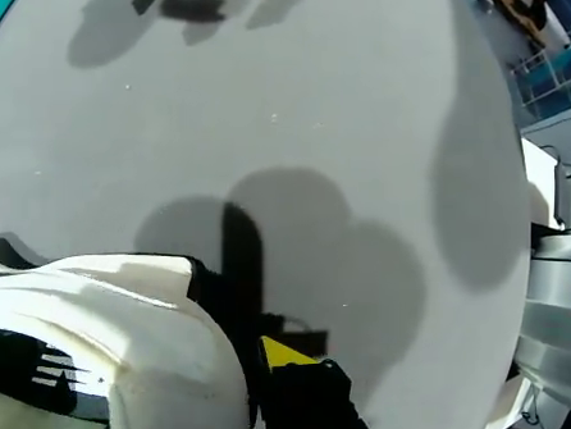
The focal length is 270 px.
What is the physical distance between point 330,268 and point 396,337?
6.7 cm

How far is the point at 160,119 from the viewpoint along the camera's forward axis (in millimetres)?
145

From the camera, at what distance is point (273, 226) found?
0.148 m

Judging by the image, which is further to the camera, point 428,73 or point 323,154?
point 428,73

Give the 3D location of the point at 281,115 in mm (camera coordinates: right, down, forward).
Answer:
(-1, -59, 155)

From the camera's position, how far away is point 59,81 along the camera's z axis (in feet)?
0.445

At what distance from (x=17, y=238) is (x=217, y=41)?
20.0cm

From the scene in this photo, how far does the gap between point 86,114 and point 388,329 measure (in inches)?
9.61

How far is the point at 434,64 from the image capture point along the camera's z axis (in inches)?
7.08

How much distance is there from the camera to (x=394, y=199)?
160 mm

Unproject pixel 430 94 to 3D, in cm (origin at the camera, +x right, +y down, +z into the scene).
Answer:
(11.5, -9.5, 17.5)

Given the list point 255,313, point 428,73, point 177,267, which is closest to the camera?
point 177,267

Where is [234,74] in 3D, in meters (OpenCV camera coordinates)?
(-0.029, -0.089, 0.154)

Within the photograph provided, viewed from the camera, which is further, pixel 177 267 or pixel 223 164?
pixel 223 164

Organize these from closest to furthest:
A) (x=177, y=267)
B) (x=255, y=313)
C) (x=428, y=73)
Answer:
(x=177, y=267), (x=255, y=313), (x=428, y=73)

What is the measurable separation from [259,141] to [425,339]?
17.0cm

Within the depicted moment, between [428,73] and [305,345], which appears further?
[428,73]

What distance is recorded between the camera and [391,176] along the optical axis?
6.36 inches

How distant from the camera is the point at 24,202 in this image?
125 mm

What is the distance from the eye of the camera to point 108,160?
13.8 centimetres

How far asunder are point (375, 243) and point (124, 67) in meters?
0.203

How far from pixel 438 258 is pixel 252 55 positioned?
0.592ft

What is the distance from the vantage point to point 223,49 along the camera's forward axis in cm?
15.5
